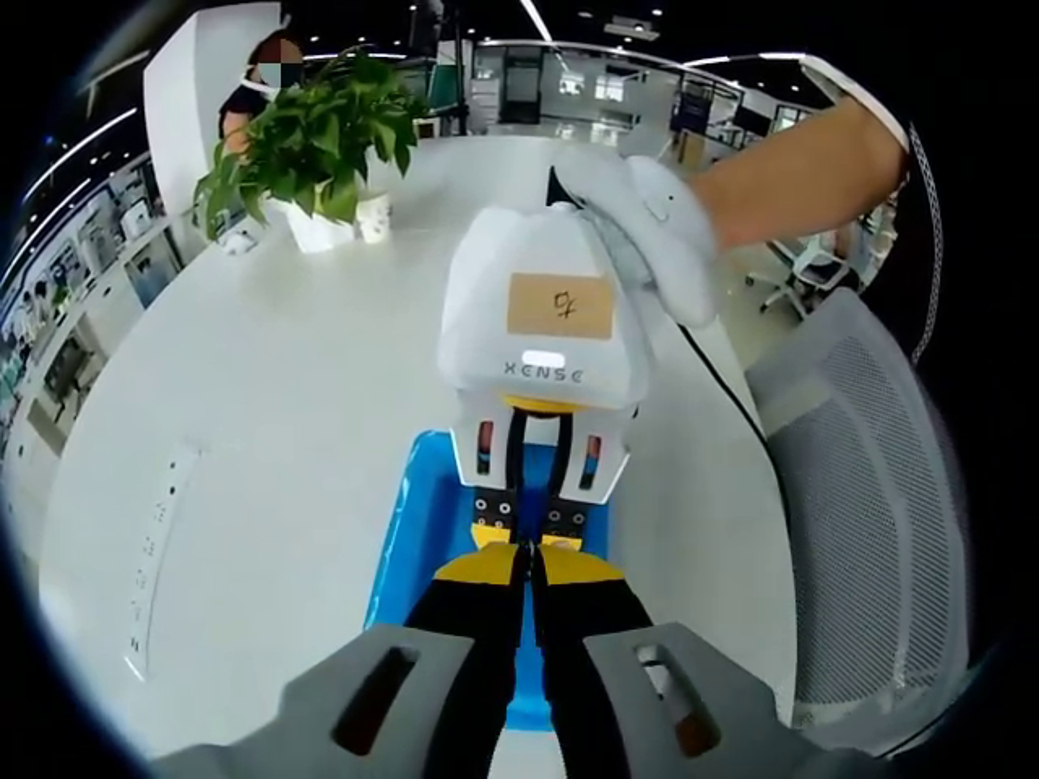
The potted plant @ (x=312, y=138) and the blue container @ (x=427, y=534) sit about 45.6 cm from each other.
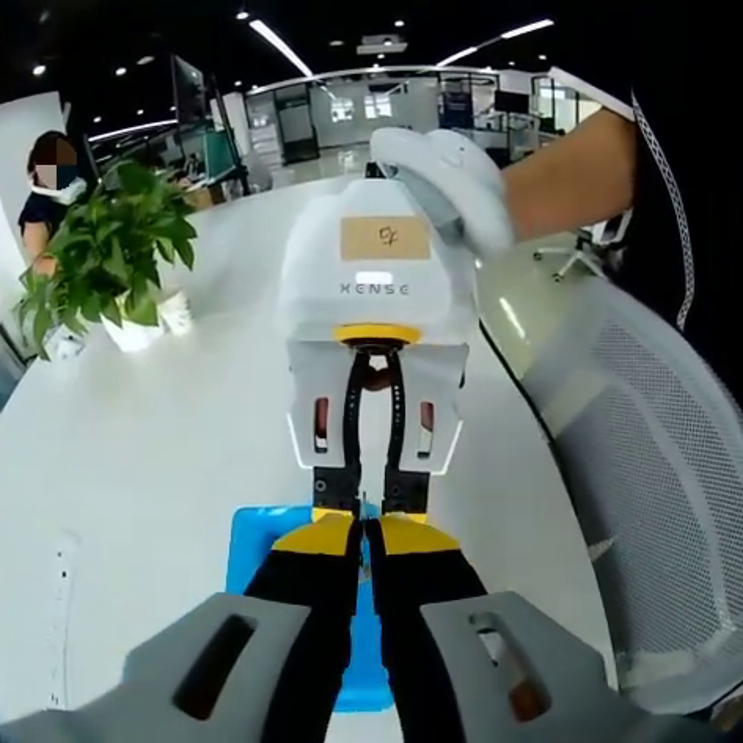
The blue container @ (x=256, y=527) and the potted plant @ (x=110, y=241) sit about 43.0 cm from each other.
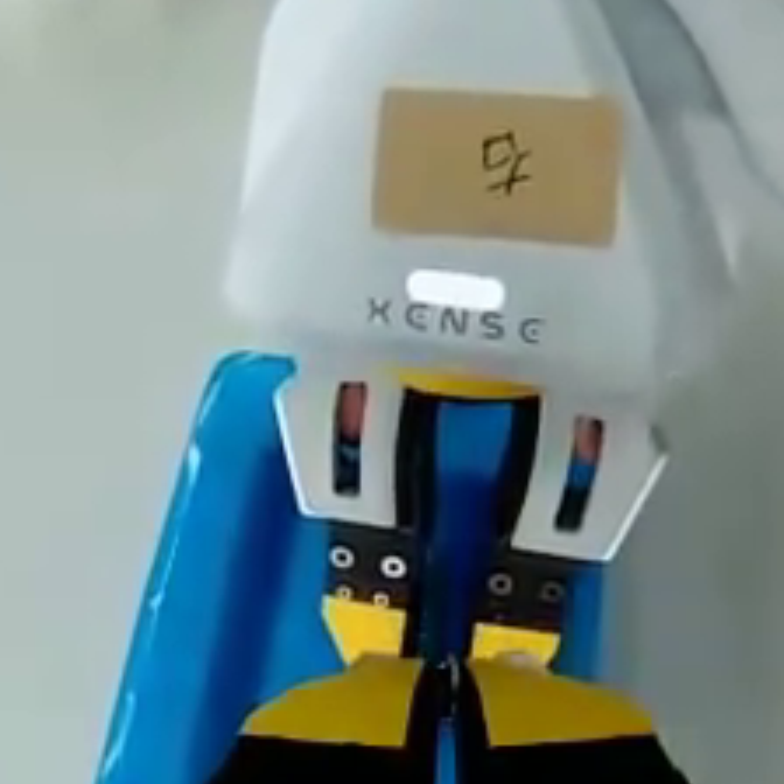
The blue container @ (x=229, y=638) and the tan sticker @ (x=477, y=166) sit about 19.6 cm from each other.
